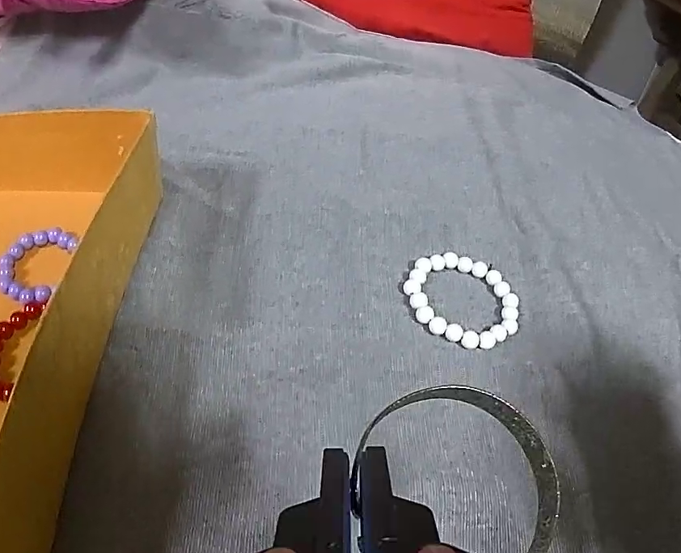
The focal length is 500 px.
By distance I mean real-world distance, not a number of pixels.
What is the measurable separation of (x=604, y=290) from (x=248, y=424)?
0.243 m

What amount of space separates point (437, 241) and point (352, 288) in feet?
0.230

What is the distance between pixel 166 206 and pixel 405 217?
0.151 m

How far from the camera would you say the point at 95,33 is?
17.13 inches

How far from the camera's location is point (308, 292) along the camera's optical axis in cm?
26.4

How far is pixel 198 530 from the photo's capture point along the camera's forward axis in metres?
0.169

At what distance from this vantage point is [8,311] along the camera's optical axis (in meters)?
0.220

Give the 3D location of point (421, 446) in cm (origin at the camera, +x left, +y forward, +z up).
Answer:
(-3.6, 20.8, -7.4)

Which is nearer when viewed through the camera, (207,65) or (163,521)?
(163,521)

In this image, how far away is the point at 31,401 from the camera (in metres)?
0.144

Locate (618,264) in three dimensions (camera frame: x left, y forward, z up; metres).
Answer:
(-0.203, 0.325, 0.013)

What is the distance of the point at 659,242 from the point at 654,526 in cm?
26.1

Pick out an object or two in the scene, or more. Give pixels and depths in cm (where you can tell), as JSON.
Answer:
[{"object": "orange box", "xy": [87, 338], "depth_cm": 19.5}, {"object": "bed", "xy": [508, 160], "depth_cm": 39.9}, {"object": "silver bangle", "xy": [538, 464]}]

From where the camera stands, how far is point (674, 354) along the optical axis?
0.273 metres

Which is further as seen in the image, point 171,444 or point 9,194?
point 9,194

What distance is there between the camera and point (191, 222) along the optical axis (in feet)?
0.946

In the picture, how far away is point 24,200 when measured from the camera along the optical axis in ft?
0.923

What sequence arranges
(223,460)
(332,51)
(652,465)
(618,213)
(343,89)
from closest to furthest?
(223,460)
(652,465)
(618,213)
(343,89)
(332,51)
